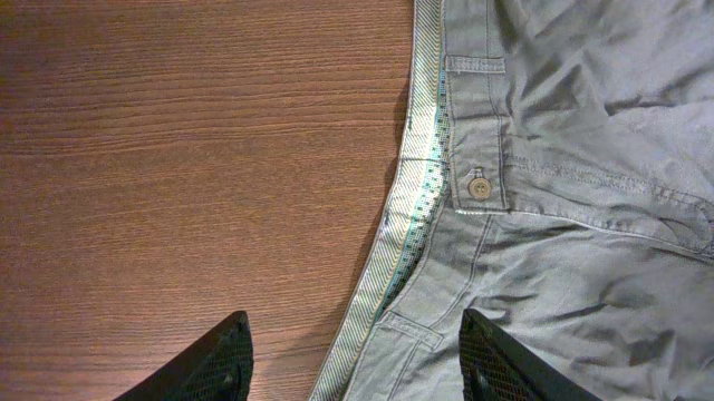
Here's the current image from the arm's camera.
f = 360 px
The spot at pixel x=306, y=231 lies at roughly twenty-seven centimetres from the camera.
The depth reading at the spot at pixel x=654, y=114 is twenty-nine centimetres.
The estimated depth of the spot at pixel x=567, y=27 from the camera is twenty-eight centimetres.
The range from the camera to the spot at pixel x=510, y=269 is twenty-eight centimetres.
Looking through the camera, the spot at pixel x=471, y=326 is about nine centimetres away.
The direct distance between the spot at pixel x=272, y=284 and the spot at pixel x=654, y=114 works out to thirty-three centimetres.
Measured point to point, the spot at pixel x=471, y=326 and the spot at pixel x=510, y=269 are twenty-one centimetres apart.
